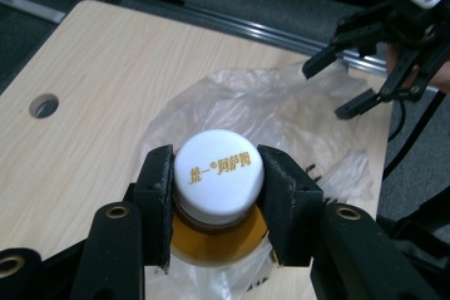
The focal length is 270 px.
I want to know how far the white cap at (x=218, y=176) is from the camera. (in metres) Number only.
0.090

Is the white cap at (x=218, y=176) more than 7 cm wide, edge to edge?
no

